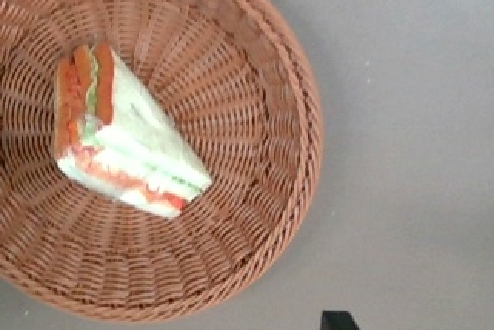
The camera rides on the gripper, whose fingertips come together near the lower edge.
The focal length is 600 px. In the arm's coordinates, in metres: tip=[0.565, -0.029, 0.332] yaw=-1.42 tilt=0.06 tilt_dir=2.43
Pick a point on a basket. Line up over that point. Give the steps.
Basket: at (205, 40)
Where the gripper would land: (192, 113)
Offset right in the image ≈ 0.011 m
Offset up in the image ≈ 0.056 m
Image right, in the arm's axes = (cos(yaw), sin(yaw)) = (cos(-1.42), sin(-1.42)) = (0.150, -0.989)
Image up, in the arm's axes = (-sin(yaw), cos(yaw)) = (0.989, 0.150)
Move = offset right × image right + offset up × image up = 0.011 × (0.150, -0.989) + 0.056 × (0.989, 0.150) = (0.057, -0.002) m
Goal = tip + move = (0.565, -0.029) + (0.057, -0.002) = (0.622, -0.031) m
Length of the move = √(0.057² + (-0.002)²) = 0.057 m
Lined up before moving (within 0.02 m)? 0.057 ≥ 0.02, so no
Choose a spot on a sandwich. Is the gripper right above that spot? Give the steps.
Sandwich: at (119, 145)
Where the gripper would land: (192, 113)
Offset right in the image ≈ -0.041 m
Offset up in the image ≈ -0.001 m
Image right, in the arm's axes = (cos(yaw), sin(yaw)) = (cos(-1.42), sin(-1.42)) = (0.150, -0.989)
Image up, in the arm's axes = (-sin(yaw), cos(yaw)) = (0.989, 0.150)
Move = offset right × image right + offset up × image up = -0.041 × (0.150, -0.989) + (-0.001) × (0.989, 0.150) = (-0.007, 0.040) m
Goal = tip + move = (0.565, -0.029) + (-0.007, 0.040) = (0.558, 0.011) m
Length of the move = √((-0.007)² + 0.040²) = 0.041 m
Lined up (within 0.02 m)? 0.041 ≥ 0.02, so no
